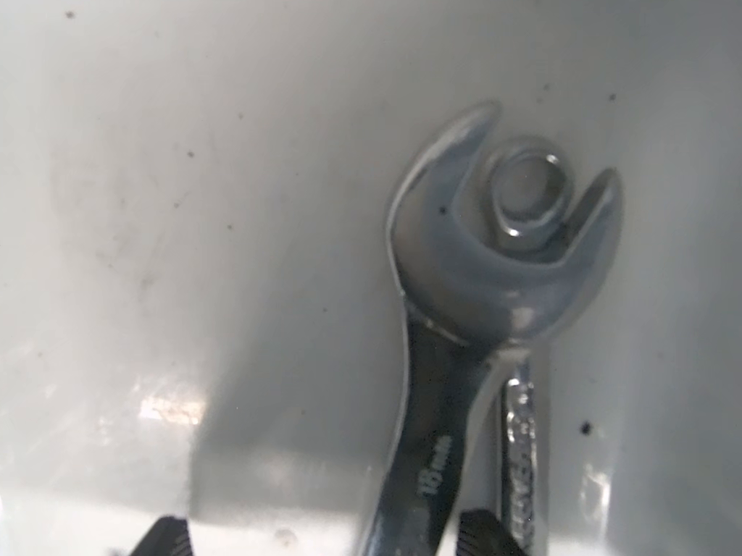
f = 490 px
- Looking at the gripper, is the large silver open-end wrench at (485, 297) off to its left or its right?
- Confirmed: right.
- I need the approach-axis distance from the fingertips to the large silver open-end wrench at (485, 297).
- I'd say 0.5 inches.
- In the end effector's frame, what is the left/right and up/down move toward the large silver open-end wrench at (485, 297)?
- Move the gripper 1.2 inches right and 1.6 inches up.
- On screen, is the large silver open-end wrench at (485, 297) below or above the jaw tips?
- In the photo, the large silver open-end wrench at (485, 297) is above the jaw tips.
